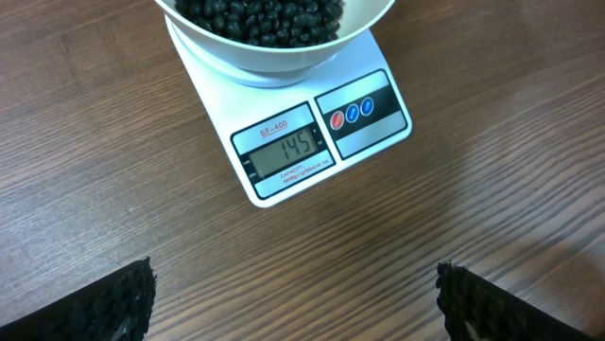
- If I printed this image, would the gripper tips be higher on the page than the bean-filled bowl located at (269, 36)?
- no
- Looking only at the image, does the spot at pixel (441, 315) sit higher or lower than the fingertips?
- lower
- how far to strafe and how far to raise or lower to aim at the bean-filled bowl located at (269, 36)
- left 2.2 cm; up 6.3 cm
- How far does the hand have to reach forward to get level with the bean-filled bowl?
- 15.4 cm
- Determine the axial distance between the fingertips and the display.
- 15.3 cm
